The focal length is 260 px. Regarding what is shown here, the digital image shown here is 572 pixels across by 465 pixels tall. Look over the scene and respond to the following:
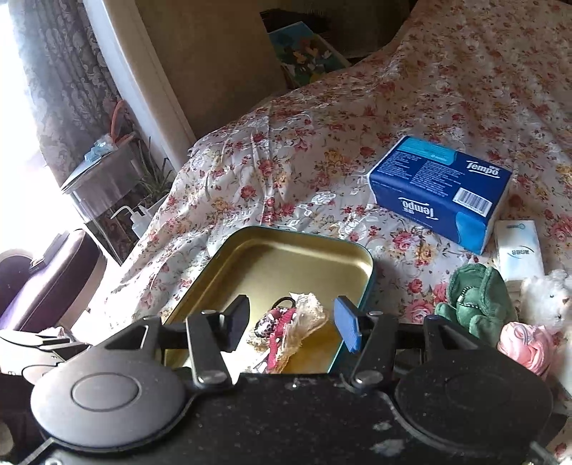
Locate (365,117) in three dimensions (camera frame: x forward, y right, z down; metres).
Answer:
(0.440, 0.131, -0.213)

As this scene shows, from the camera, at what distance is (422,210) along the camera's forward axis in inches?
10.56

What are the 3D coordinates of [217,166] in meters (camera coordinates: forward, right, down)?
(0.433, -0.128, -0.116)

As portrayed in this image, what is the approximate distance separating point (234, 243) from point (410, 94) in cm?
47.0

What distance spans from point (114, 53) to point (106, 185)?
1.346 feet

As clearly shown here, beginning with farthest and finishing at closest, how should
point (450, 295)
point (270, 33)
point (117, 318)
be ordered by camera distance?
1. point (270, 33)
2. point (117, 318)
3. point (450, 295)

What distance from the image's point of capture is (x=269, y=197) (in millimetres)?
410

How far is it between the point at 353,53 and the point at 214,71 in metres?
0.65

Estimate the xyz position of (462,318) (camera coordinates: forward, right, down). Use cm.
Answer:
(17.2, 13.3, 6.5)

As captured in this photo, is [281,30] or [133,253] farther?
[281,30]

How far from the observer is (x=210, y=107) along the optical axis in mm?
563

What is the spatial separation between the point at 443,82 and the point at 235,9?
1.777 ft

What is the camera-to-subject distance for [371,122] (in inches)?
17.26

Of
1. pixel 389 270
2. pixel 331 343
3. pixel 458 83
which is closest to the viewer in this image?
pixel 331 343

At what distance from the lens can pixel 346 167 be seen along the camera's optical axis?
0.41m

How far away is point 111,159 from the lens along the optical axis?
0.67 meters

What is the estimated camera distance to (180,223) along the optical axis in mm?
465

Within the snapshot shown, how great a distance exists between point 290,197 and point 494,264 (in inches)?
11.67

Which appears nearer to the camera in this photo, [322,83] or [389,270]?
[389,270]

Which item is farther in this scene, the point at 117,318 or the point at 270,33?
the point at 270,33

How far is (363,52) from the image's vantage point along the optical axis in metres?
0.87

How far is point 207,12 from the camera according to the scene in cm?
45.3

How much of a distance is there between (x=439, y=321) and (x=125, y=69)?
2.265ft
